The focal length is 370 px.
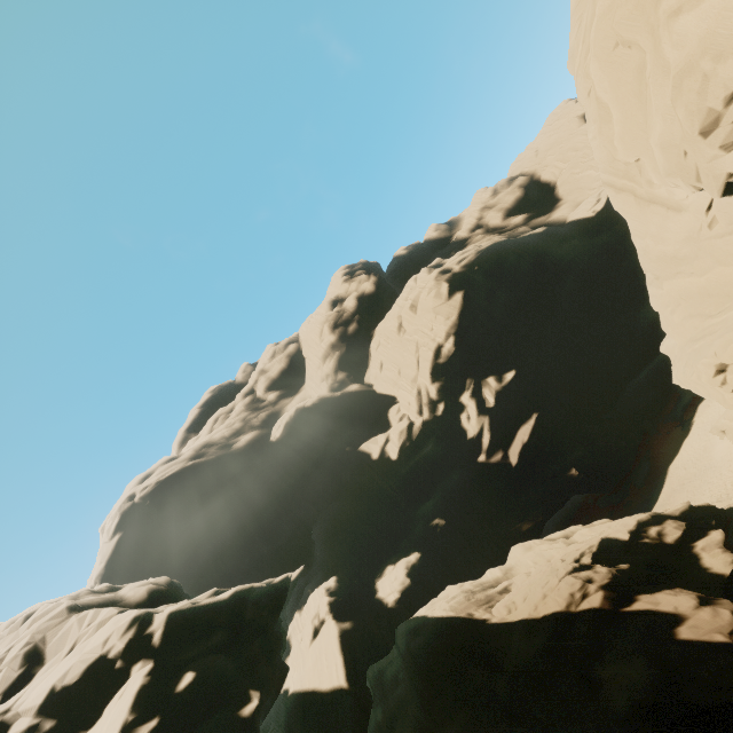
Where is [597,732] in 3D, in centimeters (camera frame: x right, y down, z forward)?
(754, 1195, 1197)

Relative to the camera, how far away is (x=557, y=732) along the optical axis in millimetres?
12984

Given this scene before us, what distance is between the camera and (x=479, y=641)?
55.0 feet

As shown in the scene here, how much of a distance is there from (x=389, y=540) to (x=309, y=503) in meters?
16.5

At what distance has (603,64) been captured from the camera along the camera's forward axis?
18.4 m

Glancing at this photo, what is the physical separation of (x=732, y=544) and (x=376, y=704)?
20594 mm

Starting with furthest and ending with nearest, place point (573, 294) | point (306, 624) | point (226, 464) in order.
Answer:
point (226, 464), point (573, 294), point (306, 624)

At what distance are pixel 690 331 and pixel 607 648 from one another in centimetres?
2009

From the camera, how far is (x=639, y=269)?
175 ft

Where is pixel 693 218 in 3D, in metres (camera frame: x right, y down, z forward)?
(18.19, -8.25, 20.39)

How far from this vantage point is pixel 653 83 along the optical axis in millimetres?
16203

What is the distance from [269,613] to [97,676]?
624cm

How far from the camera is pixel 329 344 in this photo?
75.1 metres

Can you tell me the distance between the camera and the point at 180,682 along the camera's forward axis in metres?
11.8

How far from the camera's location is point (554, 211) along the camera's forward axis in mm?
75688

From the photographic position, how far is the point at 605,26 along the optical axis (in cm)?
1700

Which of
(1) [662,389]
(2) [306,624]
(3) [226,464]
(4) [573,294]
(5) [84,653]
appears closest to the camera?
(5) [84,653]

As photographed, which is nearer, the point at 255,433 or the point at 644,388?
the point at 644,388

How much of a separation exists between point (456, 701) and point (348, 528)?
35.0 metres

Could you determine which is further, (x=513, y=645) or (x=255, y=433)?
(x=255, y=433)

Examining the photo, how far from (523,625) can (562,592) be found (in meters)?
2.22

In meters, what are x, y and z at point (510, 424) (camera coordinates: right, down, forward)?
(19.14, 7.70, 48.81)

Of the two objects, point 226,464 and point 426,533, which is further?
point 226,464
